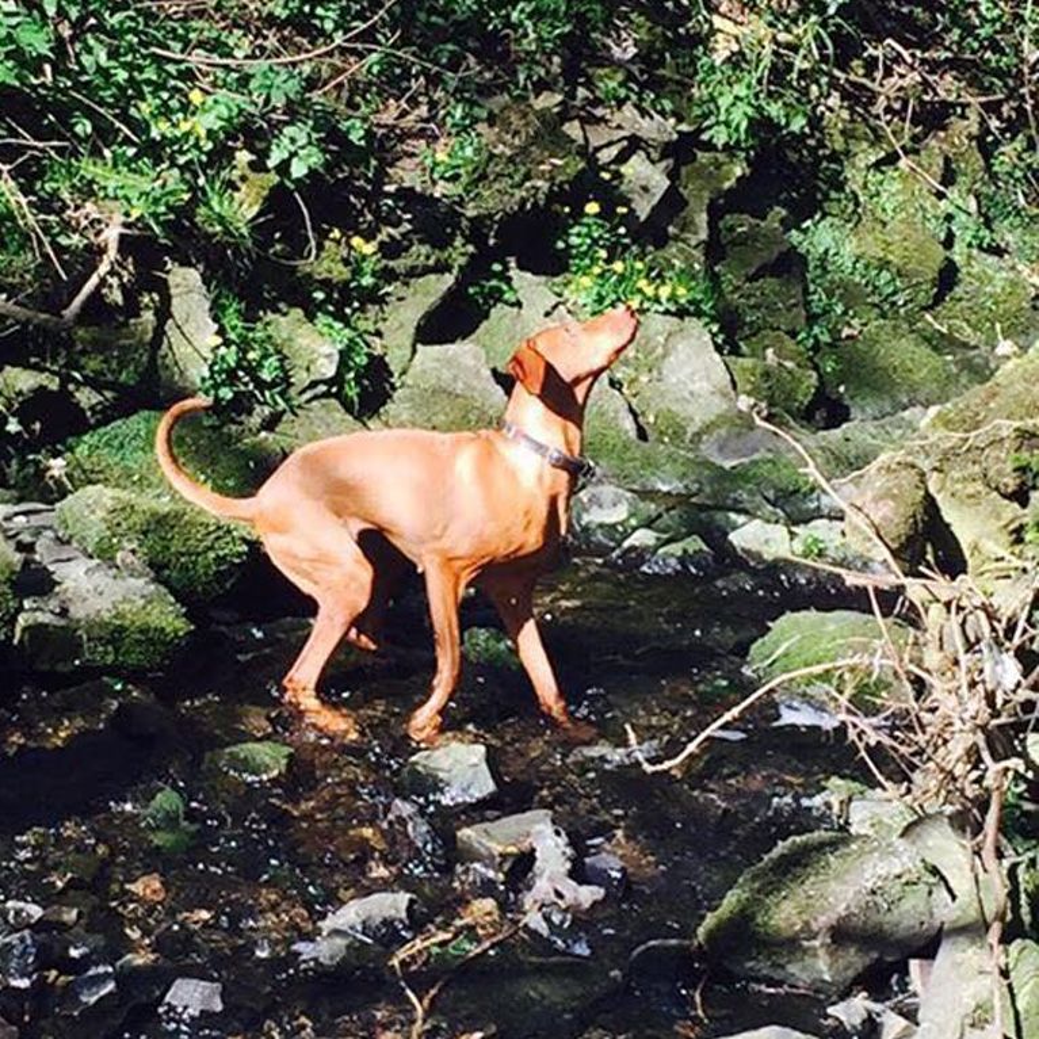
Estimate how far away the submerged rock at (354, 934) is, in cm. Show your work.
Endpoints: (298, 959), (413, 895)
Actual size ≈ 36.3 cm
Size in pixels = √((413 - 298)² + (959 - 895)²) = 132 px
Focal length ≈ 1650 px
Distance from the camera = focal length · actual size / size in pixels = 1650 · 36.3 / 132 = 453.7 cm
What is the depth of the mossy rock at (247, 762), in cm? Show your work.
Endpoints: (212, 758), (293, 754)
Actual size ≈ 27.3 cm
Size in pixels = √((293 - 212)² + (758 - 754)²) = 81 px
Distance from the camera = focal length · actual size / size in pixels = 1650 · 27.3 / 81 = 556.1 cm
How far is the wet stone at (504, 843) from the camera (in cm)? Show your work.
Endpoints: (456, 846), (552, 822)
Actual size ≈ 29.9 cm
Size in pixels = √((552 - 456)² + (846 - 822)²) = 99 px
Distance from the camera = focal length · actual size / size in pixels = 1650 · 29.9 / 99 = 498.3 cm
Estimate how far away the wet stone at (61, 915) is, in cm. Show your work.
Endpoints: (41, 916), (79, 918)
Actual size ≈ 10.4 cm
Size in pixels = √((79 - 41)² + (918 - 916)²) = 38 px
Distance from the camera = focal length · actual size / size in pixels = 1650 · 10.4 / 38 = 451.6 cm
